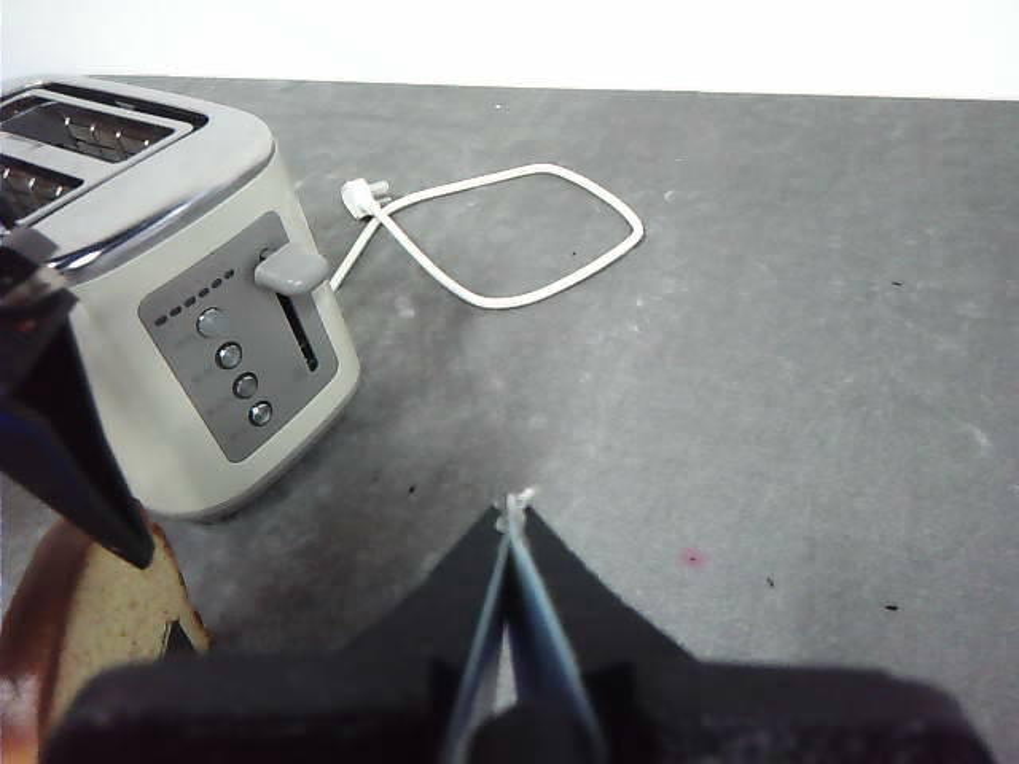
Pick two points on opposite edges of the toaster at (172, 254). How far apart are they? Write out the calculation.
Physical span ≈ 24.3 cm
Opposite edges: (86, 80), (280, 471)
Span in the image = √((280 - 86)² + (471 - 80)²) = 436 px
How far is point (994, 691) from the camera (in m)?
0.300
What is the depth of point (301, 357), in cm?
38.6
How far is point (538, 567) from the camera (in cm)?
10.3
